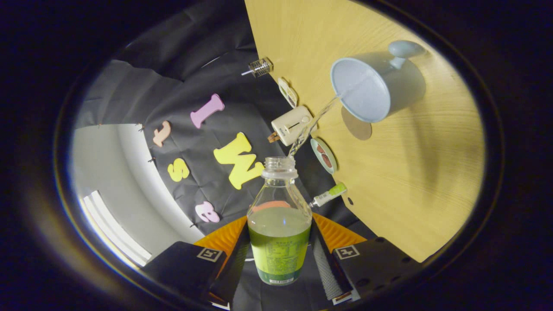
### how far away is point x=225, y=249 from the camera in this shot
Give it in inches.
~2.7 inches

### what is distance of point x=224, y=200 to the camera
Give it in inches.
~39.4 inches

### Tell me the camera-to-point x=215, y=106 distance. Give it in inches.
~32.8 inches

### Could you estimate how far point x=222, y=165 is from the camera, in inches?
~36.8 inches

